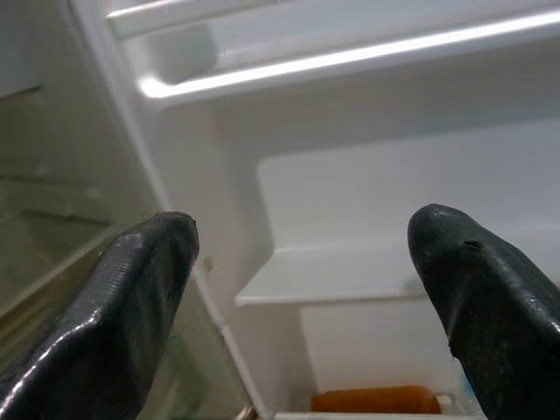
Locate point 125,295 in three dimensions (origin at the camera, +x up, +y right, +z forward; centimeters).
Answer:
(-1.5, -2.7, 6.1)

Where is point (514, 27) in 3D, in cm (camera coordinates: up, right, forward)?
(9.8, 12.3, 18.6)

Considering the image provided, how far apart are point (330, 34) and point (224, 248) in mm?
213

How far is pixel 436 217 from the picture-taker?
8.7cm

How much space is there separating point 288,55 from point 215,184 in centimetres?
13.0

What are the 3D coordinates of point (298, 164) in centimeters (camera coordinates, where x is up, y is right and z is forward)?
(4.4, 1.5, 34.1)

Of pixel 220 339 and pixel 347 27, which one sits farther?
pixel 220 339

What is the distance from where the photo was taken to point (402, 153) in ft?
1.031

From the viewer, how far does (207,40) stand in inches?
11.12

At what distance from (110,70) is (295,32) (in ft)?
0.446

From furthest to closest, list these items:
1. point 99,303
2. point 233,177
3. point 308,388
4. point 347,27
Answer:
point 308,388
point 233,177
point 347,27
point 99,303

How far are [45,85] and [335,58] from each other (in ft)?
1.059

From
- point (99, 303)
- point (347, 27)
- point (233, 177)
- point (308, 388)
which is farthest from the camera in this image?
point (308, 388)

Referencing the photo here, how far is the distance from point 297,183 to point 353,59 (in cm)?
16.2

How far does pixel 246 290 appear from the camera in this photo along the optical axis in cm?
37.9

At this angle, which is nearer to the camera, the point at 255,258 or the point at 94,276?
the point at 94,276

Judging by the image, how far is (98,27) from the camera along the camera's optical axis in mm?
217

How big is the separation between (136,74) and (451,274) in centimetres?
23.6

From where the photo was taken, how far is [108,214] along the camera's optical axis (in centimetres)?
46.8

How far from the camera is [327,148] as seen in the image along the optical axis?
324mm

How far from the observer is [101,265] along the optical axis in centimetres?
6.6

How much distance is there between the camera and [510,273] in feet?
0.208

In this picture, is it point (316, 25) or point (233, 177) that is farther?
point (233, 177)
